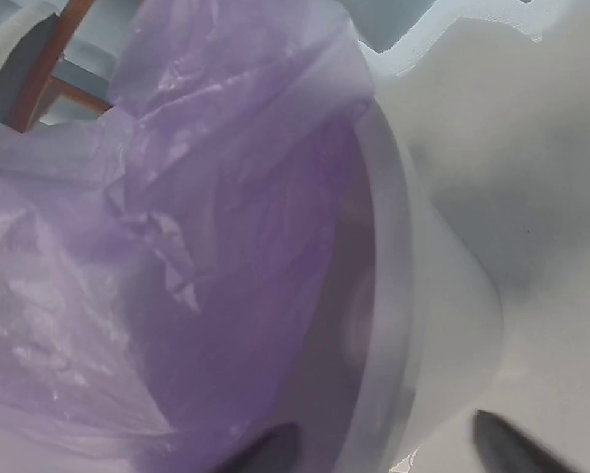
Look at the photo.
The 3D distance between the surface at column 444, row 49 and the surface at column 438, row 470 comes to 51.9 centimetres.
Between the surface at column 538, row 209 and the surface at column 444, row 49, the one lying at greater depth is the surface at column 444, row 49.
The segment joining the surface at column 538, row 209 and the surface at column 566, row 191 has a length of 3.2 centimetres.
